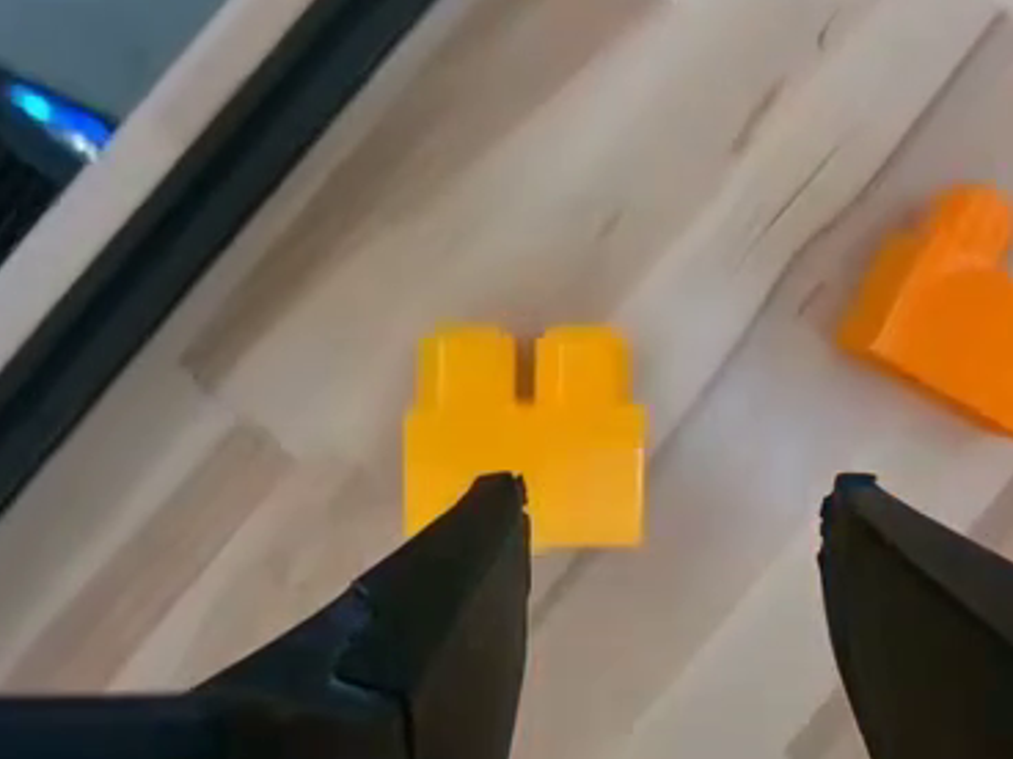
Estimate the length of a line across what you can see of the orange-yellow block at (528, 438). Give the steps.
True size ≈ 6.2 cm
Endpoints: (406, 438), (642, 438)
Apparent size = 642 - 406 = 236 px
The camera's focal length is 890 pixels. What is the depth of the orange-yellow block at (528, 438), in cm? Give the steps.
Depth = focal length × true size / apparent size = 890 × 6.2 / 236 = 23.4 cm
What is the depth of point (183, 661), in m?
0.258
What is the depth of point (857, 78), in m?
0.268
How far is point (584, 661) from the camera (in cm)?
27.3
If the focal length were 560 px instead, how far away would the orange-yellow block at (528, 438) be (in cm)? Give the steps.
Depth = focal length × true size / apparent size = 560 × 6.2 / 236 = 14.7 cm
